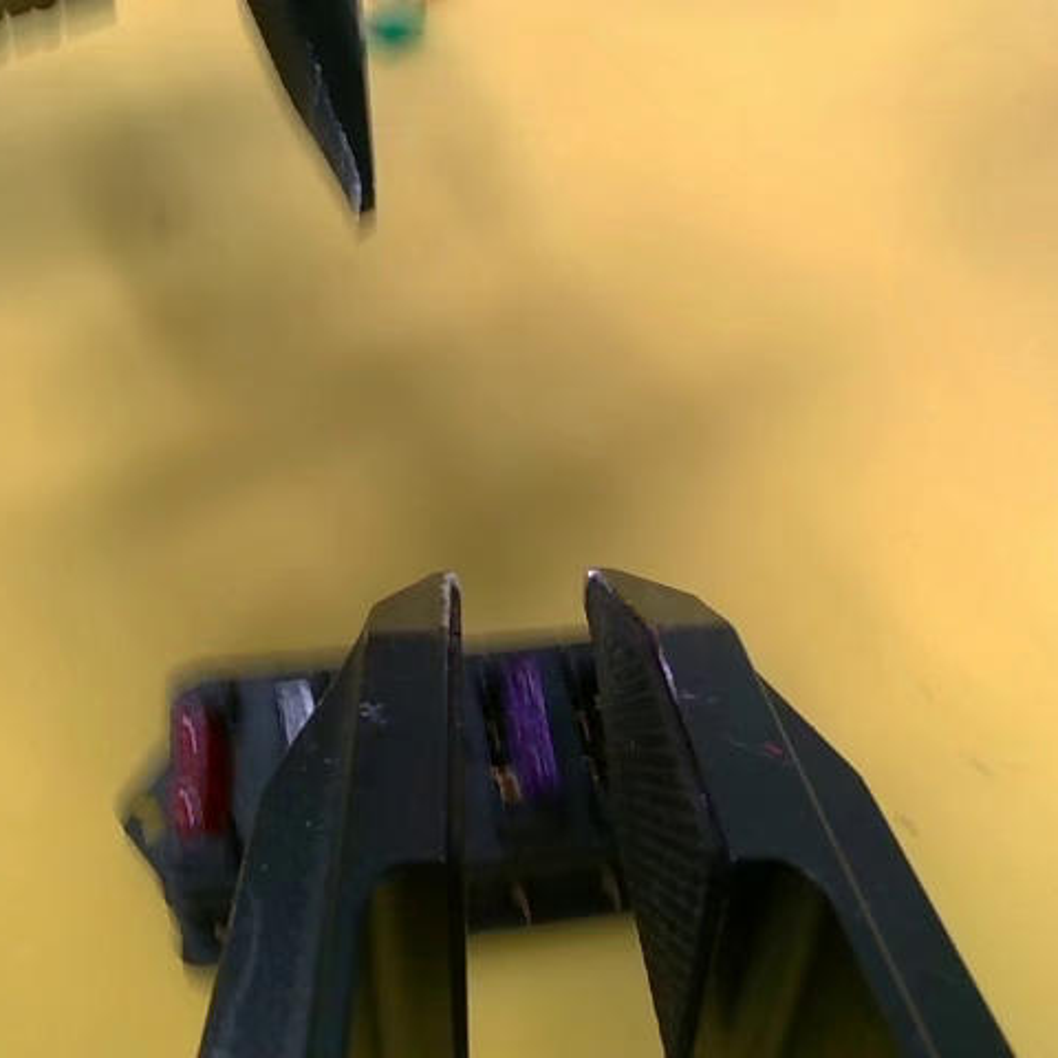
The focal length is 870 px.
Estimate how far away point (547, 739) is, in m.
0.134
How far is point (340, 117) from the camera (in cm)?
12.3
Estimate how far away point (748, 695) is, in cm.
7.1
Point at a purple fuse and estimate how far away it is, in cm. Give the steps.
Pixel: (527, 726)
Edge pixels: (513, 659), (539, 798)
Span in the image = √((539 − 513)² + (798 − 659)²) = 141 px
True span ≈ 2.2 cm
Depth = focal length × true span / span in the image = 870 × 2.2 / 141 = 13.6 cm
